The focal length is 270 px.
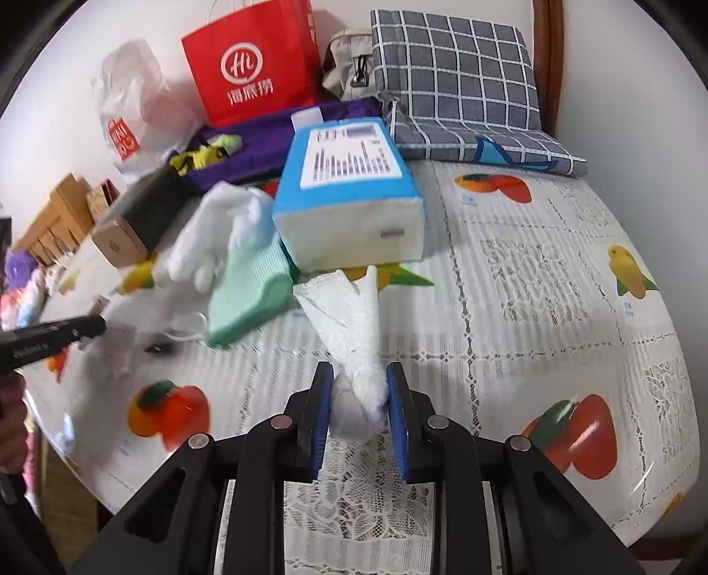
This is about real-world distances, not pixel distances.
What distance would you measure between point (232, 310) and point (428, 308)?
4.75 inches

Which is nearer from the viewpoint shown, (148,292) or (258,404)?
(258,404)

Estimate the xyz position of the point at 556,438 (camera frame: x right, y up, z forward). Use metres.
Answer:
(0.105, -0.074, 0.104)

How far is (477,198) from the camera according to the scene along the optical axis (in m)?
0.23

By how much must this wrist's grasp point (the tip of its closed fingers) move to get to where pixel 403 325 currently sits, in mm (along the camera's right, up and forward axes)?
(25, 22, 29)

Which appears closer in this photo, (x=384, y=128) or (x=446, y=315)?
(x=446, y=315)

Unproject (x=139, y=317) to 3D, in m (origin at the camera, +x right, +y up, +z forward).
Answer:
(-0.200, -0.015, 0.187)

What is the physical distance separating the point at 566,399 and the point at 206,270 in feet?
0.83

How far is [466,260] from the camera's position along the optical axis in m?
0.18

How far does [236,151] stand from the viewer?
0.36 m

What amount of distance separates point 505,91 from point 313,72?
1.096ft

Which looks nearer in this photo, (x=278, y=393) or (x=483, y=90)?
(x=278, y=393)

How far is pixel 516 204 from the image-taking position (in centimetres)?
21.8

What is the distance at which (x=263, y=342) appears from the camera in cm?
16.1

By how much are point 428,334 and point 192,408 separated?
0.498 ft

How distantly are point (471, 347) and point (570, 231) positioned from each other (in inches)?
6.72

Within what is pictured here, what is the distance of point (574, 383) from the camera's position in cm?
11.9

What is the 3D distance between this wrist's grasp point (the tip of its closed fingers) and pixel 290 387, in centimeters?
4.4

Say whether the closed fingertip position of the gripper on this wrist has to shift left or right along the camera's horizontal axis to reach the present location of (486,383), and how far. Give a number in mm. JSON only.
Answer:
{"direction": "right", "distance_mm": 67}

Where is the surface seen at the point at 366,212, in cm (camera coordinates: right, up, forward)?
(0.4, 5.1, 15.0)

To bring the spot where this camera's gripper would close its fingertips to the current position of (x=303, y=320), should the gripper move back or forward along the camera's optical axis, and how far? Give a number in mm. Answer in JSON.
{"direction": "forward", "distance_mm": 38}

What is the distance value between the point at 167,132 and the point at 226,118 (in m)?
0.13

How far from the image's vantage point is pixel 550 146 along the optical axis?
246mm

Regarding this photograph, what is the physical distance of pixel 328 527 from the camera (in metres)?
0.10

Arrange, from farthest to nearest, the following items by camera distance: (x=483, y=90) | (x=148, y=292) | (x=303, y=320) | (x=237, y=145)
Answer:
(x=237, y=145)
(x=483, y=90)
(x=148, y=292)
(x=303, y=320)

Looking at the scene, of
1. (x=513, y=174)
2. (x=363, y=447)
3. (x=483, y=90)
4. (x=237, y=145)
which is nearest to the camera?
(x=363, y=447)

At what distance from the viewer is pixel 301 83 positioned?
36.0 cm
